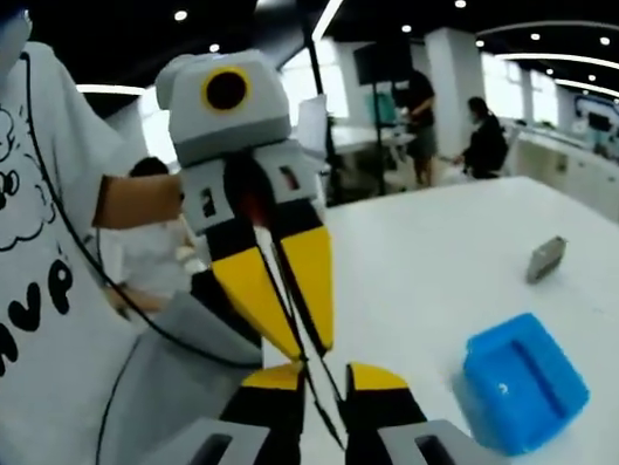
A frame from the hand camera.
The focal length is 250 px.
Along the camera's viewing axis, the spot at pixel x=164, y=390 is nineteen centimetres out.
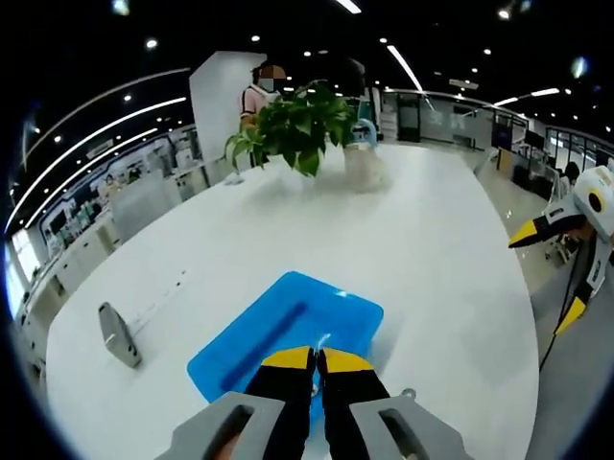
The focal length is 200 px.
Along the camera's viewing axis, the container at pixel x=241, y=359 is nineteen centimetres out.
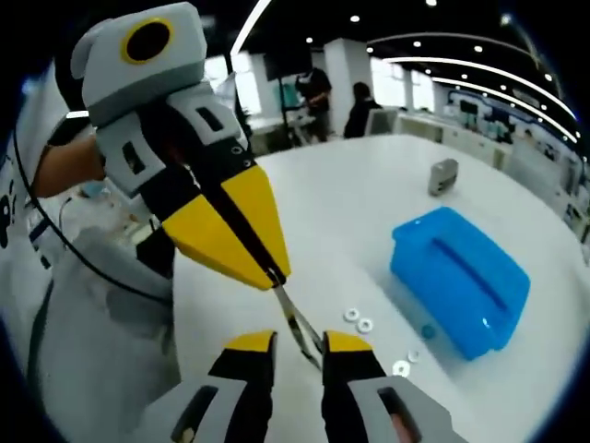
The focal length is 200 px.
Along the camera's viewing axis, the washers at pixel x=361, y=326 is seventeen centimetres out.
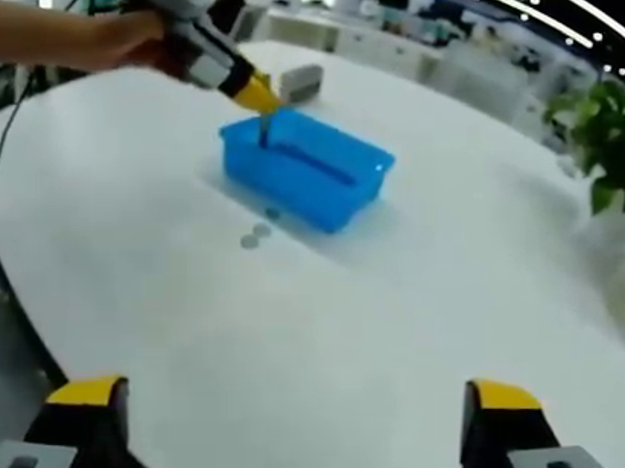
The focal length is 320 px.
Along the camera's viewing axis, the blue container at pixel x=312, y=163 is forty centimetres out.
